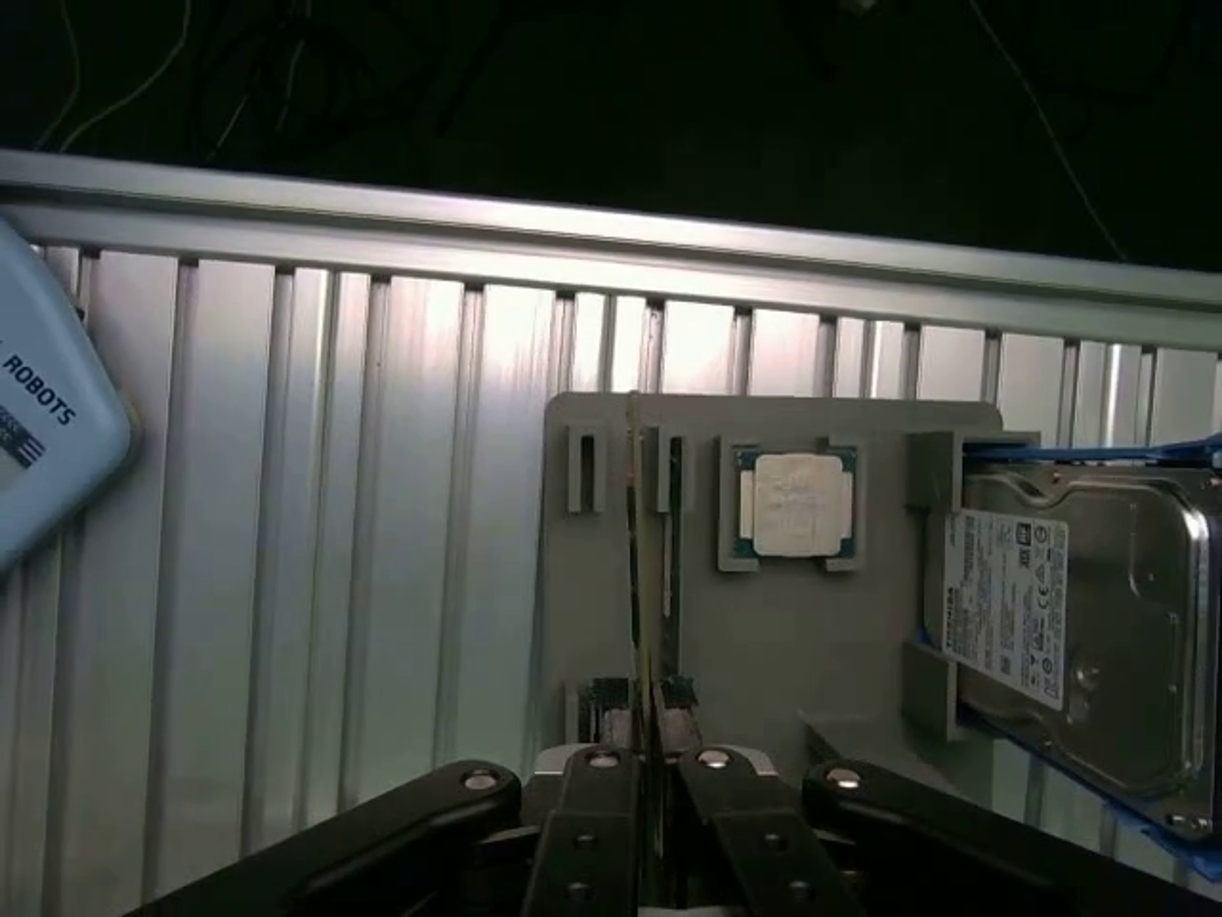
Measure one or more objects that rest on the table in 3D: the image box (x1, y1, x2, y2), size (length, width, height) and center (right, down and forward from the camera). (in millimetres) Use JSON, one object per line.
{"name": "gray plastic holder", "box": [567, 424, 609, 514], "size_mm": [35, 14, 28], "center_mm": [-11, 5, 314]}

